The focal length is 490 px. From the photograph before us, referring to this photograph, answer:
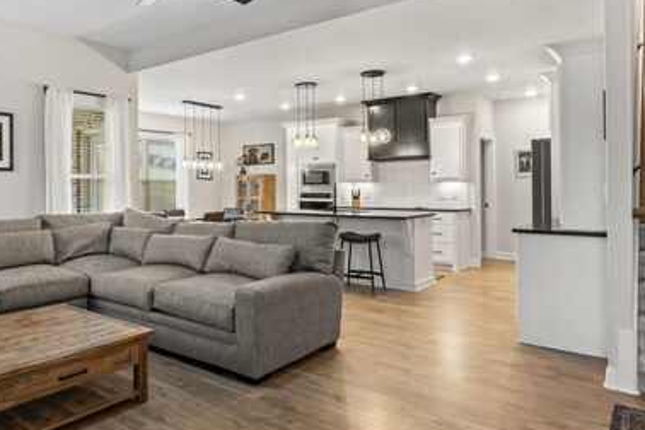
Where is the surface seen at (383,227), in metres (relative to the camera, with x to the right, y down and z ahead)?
(0.69, 0.14, 6.28)

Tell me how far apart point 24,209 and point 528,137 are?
7.62 metres

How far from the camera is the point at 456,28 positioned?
15.9 feet

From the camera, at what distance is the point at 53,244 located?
432 cm

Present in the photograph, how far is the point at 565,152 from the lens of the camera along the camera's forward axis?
17.5 feet

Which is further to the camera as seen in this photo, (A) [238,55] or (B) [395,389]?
(A) [238,55]

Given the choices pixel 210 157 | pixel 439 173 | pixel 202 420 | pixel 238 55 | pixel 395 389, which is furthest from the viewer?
pixel 210 157

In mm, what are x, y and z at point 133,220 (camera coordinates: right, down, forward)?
(-2071, 64, 5022)

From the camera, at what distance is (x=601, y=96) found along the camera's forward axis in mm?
5214

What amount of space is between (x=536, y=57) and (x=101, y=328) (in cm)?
556

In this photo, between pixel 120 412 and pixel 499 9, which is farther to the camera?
pixel 499 9

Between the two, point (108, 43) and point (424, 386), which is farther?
point (108, 43)

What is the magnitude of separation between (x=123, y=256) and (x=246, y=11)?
9.05ft

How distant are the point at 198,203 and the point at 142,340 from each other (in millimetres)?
7958

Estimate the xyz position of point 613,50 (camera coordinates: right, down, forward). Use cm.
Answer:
(174, -102, 330)

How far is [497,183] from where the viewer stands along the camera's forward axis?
876 cm

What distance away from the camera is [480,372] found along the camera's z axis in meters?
3.55

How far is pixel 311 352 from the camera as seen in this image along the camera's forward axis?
3.64 m

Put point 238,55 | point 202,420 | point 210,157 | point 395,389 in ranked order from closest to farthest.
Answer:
point 202,420 → point 395,389 → point 238,55 → point 210,157

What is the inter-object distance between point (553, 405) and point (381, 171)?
610cm

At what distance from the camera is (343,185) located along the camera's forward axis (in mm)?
9001

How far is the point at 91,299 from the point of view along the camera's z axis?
4.04 meters

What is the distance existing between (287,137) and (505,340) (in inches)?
255
